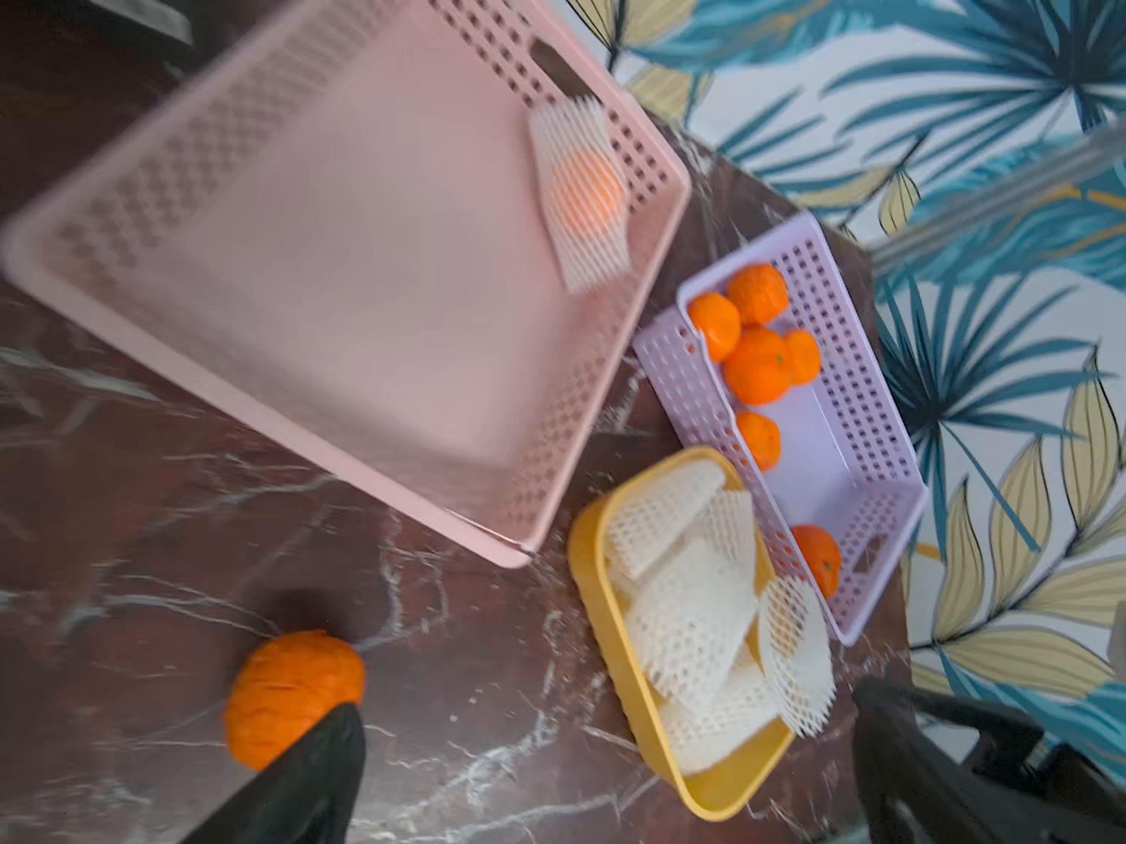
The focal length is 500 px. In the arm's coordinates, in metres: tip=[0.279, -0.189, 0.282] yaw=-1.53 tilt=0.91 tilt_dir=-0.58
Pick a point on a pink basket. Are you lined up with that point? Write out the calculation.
Pink basket: pixel (567, 427)
Going straight down, the gripper lands at: (346, 610)
Gap right in the image ≈ 0.113 m
Gap up in the image ≈ 0.110 m
Image right, in the arm's axes = (cos(yaw), sin(yaw)) = (cos(-1.53), sin(-1.53)) = (0.041, -0.999)
Image up, in the arm's axes = (-sin(yaw), cos(yaw)) = (0.999, 0.041)
Move = gap right × image right + gap up × image up = 0.113 × (0.041, -0.999) + 0.110 × (0.999, 0.041) = (0.115, -0.108) m
Goal = tip + move = (0.279, -0.189) + (0.115, -0.108) = (0.394, -0.297) m
Length of the move = √(0.115² + (-0.108)²) = 0.158 m
Lined up (within 0.02 m)? 0.158 ≥ 0.02, so no
